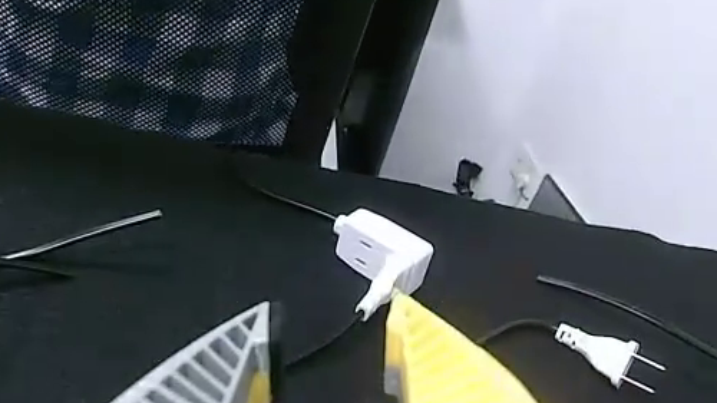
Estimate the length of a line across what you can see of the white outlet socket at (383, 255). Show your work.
Real span ≈ 4.2 cm
Edges: (351, 267), (425, 241)
Apparent span = √((425 − 351)² + (267 − 241)²) = 78 px
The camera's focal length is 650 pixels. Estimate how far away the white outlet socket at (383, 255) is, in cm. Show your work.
Distance = focal length × real span / apparent span = 650 × 4.2 / 78 = 35.0 cm
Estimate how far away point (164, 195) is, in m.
0.36
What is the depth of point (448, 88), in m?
1.67
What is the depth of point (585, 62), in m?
1.38
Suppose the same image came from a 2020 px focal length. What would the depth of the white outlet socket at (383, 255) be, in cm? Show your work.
Distance = focal length × real span / apparent span = 2020 × 4.2 / 78 = 108.8 cm
